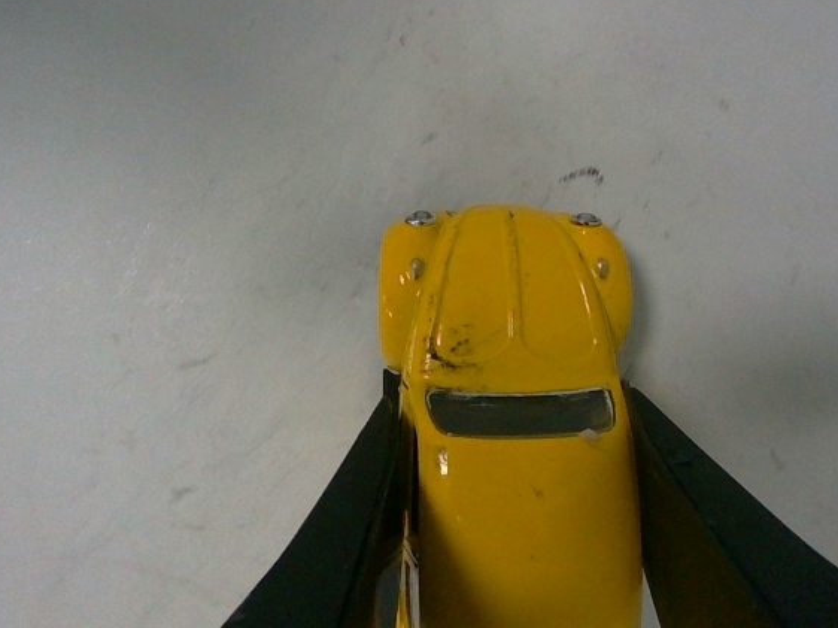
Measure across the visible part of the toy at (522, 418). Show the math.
Actual span ≈ 3.3 cm
Edges: (405, 423), (627, 414)
Apparent span = √((627 − 405)² + (423 − 414)²) = 222 px
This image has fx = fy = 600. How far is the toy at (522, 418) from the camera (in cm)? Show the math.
Depth = focal length × actual span / apparent span = 600 × 3.3 / 222 = 8.9 cm
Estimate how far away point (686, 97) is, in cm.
13.3
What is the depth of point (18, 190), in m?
0.115
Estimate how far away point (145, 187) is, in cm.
11.7
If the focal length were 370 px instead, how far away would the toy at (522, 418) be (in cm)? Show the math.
Depth = focal length × actual span / apparent span = 370 × 3.3 / 222 = 5.5 cm
